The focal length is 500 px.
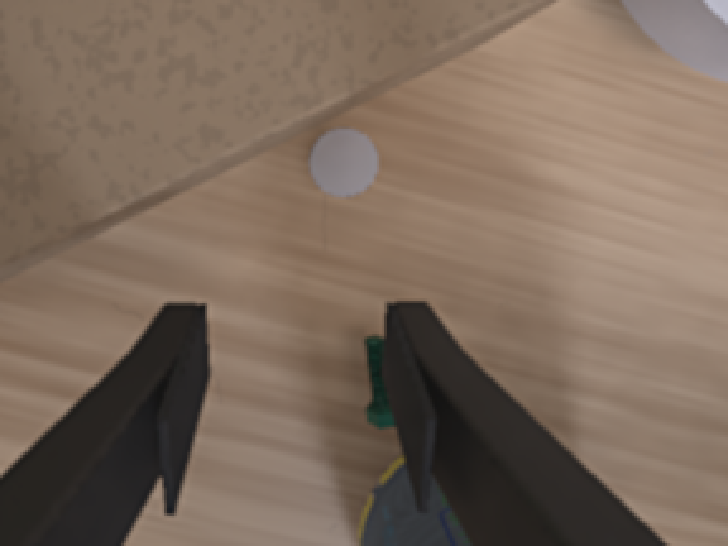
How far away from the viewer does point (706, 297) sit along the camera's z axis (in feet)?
0.583

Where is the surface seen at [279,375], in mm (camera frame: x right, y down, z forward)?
(-28, 30, 162)

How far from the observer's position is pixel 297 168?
0.148 meters

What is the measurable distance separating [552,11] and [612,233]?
71 mm

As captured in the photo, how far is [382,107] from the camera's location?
0.148 metres

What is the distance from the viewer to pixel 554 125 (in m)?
0.157

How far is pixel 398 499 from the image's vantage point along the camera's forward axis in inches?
6.12

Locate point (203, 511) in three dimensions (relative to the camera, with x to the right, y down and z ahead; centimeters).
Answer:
(-5.2, 7.3, 16.8)

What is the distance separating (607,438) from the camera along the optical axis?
18.4 centimetres

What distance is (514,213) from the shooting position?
0.162 meters

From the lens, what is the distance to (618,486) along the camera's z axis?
18.8cm
